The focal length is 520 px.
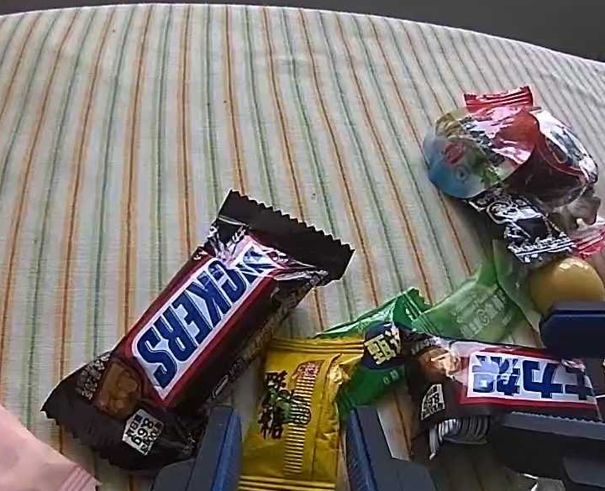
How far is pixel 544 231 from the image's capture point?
0.168 meters

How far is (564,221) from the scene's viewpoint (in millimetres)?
175

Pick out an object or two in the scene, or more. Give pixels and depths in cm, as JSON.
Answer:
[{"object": "striped cloth", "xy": [134, 133], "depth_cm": 17.7}, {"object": "pink sachet", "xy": [9, 470], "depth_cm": 10.1}, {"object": "yellow candy", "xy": [298, 451], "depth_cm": 11.4}]

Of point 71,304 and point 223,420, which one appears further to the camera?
point 71,304

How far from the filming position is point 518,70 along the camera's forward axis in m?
0.264

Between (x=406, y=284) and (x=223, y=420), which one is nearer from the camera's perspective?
(x=223, y=420)

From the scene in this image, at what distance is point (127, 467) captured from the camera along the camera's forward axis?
0.364ft

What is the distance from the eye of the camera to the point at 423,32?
0.261m

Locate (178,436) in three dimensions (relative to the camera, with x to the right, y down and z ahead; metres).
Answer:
(-0.029, 0.044, 0.111)

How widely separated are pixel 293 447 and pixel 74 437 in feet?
0.181

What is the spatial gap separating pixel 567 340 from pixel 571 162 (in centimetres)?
7.9

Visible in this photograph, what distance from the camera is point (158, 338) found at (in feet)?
0.384

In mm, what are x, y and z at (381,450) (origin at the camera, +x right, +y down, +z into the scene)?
(16, 40, 95)

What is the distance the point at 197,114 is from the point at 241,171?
0.033 m

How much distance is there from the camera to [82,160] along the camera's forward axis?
0.165m

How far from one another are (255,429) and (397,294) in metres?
0.064

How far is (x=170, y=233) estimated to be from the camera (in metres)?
0.155

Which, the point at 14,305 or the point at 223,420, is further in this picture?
the point at 14,305
